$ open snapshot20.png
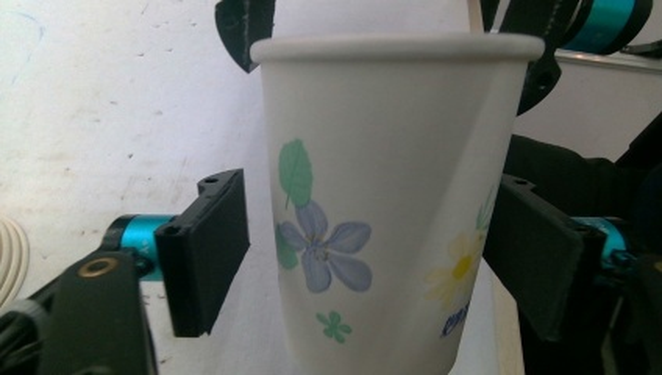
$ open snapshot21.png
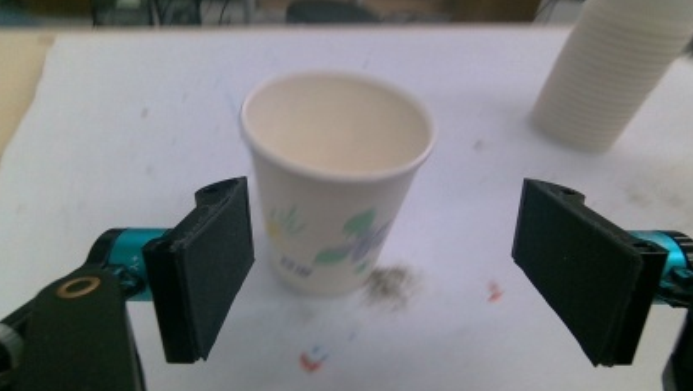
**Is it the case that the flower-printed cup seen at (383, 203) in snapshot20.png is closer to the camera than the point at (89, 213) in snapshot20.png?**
yes

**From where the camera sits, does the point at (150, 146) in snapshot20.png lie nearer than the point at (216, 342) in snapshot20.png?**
no

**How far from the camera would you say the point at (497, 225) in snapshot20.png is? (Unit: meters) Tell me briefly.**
Depth: 0.084 metres.

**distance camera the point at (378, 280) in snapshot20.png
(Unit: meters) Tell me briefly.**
Approximately 0.062 metres.

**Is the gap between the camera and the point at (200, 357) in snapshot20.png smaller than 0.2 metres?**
yes

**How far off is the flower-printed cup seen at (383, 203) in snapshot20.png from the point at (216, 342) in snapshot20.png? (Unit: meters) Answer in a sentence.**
That's roughly 0.131 metres.

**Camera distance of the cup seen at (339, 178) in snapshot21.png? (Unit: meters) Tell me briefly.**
About 0.111 metres.

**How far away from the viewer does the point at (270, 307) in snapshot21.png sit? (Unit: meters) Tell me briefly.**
Somewhere near 0.166 metres.

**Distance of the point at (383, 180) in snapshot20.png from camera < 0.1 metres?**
yes

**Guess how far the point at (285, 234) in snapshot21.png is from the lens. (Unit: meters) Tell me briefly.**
Around 0.142 metres.

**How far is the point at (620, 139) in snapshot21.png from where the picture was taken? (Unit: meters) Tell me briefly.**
Looks like 0.325 metres.

